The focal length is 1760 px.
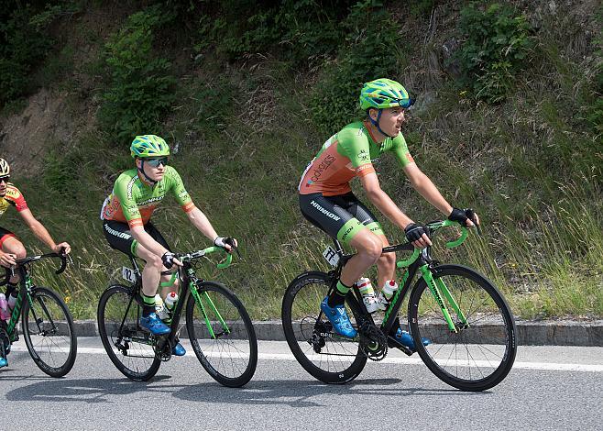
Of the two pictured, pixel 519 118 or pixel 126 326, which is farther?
pixel 519 118

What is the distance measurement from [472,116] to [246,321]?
10984 millimetres

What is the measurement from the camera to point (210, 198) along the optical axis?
26.4m

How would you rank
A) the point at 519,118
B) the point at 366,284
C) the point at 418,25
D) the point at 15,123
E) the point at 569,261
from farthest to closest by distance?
the point at 15,123 > the point at 418,25 > the point at 519,118 > the point at 569,261 > the point at 366,284

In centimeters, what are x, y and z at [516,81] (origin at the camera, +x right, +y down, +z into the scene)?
(282, -176, 2305)

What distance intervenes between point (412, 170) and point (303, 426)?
2.47m

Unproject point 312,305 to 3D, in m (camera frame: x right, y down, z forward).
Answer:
(0.09, 0.71, 13.83)

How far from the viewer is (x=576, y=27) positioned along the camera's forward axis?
912 inches

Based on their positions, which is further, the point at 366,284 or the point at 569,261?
the point at 569,261

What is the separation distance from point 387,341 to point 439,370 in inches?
20.6

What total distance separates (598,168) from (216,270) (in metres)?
5.27

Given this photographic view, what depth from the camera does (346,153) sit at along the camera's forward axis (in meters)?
12.5

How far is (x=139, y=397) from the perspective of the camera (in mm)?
13547

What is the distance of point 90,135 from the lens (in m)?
32.4

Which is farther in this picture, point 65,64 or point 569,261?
point 65,64

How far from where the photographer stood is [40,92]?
1439 inches

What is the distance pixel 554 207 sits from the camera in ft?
64.3

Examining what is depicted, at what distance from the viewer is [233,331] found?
13391mm

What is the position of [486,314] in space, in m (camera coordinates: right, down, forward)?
(1.32, 0.70, 12.53)

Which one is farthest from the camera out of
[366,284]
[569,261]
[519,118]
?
[519,118]

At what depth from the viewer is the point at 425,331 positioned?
12508 mm

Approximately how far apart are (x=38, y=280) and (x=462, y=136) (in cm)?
630

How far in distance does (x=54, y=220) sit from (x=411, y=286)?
1691 cm
